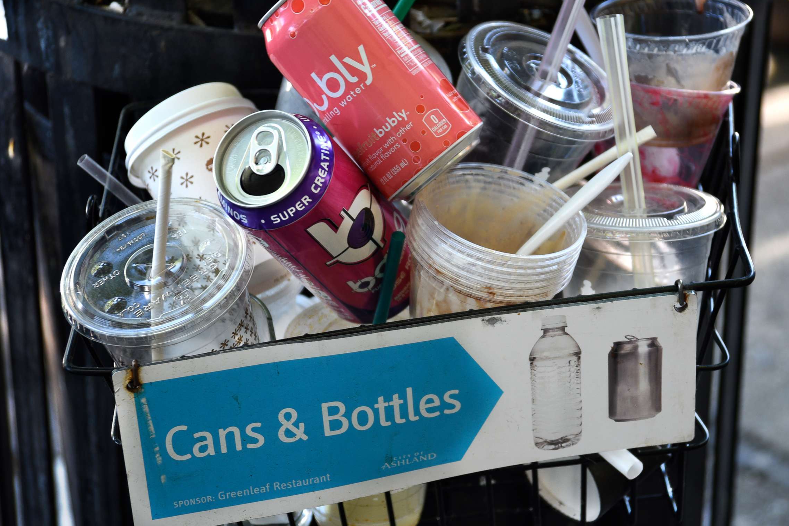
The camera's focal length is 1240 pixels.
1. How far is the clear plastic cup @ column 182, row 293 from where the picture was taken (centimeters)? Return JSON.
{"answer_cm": 64.4}
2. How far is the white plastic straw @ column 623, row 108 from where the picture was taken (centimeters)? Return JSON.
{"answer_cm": 67.9}
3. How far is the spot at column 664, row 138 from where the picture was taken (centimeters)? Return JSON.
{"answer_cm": 75.4}
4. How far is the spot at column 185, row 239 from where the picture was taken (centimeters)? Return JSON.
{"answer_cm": 66.9}
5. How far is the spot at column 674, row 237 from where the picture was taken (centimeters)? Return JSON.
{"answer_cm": 67.9}
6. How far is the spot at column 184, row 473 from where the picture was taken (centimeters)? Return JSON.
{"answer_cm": 63.0}
